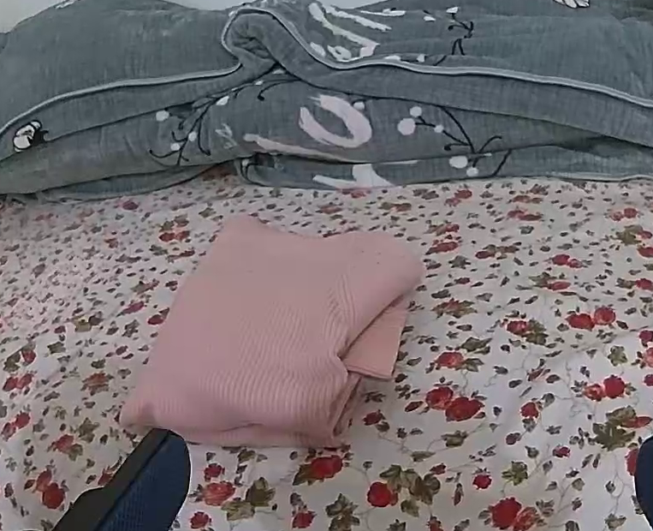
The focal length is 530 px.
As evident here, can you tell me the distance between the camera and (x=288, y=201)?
0.69 metres

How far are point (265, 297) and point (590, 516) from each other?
283 mm

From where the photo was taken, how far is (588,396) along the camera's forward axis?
0.32m

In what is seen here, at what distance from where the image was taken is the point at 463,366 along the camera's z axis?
0.38 meters

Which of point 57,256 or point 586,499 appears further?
point 57,256

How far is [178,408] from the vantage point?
0.35 metres

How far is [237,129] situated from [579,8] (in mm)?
565

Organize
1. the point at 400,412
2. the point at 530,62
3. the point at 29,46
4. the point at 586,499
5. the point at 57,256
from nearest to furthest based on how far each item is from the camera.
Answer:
the point at 586,499
the point at 400,412
the point at 530,62
the point at 57,256
the point at 29,46

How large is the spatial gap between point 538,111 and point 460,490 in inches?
18.38

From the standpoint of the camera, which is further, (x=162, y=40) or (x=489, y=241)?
(x=162, y=40)

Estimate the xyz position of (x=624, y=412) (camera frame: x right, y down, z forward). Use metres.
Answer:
(0.198, 0.100, 0.305)

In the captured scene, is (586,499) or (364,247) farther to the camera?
(364,247)

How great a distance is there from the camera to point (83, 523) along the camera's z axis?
0.262 feet

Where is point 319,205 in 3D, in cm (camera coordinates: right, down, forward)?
(-0.9, -7.5, 66.9)

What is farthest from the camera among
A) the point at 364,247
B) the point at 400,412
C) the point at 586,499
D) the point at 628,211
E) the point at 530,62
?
the point at 530,62

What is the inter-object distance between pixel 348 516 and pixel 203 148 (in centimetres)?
56.9

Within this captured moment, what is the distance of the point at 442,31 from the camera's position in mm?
692

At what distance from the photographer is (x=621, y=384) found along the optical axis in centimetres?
32.4

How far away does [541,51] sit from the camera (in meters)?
0.58

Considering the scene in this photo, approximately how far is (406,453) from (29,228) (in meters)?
0.77

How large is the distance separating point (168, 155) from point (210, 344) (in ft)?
1.51

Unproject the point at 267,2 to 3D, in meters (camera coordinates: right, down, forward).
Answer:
(-0.101, -0.392, 0.724)

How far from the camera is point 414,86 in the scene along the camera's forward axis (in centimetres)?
63.4
